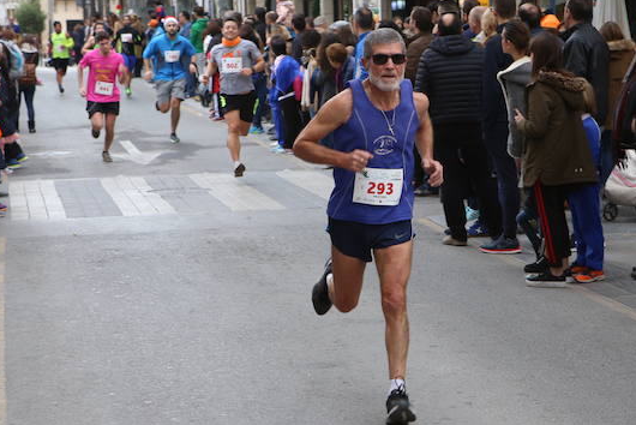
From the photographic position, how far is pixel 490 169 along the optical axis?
1196 cm

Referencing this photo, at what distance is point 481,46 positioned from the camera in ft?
40.6

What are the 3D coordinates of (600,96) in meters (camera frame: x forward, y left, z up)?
(11.75, -2.37, 0.97)

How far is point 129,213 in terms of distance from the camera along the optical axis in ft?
47.0

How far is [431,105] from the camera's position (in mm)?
11734

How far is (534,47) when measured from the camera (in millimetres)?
9878

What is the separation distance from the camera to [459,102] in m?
11.7

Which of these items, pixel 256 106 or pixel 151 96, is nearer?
pixel 256 106

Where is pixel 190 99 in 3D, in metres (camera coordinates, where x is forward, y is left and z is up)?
(33.02, 2.97, 2.64)

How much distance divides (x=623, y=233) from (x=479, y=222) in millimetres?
1287

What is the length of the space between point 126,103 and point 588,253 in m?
23.3

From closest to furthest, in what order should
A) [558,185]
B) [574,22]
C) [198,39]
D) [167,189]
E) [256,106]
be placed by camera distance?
[558,185] → [574,22] → [167,189] → [256,106] → [198,39]

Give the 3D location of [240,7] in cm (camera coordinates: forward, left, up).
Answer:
(5153, 281, 743)

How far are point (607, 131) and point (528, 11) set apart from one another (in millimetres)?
1442

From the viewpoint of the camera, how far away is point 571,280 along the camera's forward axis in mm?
10254

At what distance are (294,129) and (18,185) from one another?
5.34 meters

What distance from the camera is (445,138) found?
11.8m

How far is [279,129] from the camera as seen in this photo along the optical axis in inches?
849

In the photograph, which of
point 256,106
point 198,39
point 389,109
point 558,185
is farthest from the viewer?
point 198,39

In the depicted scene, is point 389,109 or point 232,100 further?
point 232,100

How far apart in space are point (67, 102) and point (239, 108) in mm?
16914

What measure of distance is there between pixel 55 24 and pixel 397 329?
3554 centimetres

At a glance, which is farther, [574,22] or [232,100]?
[232,100]
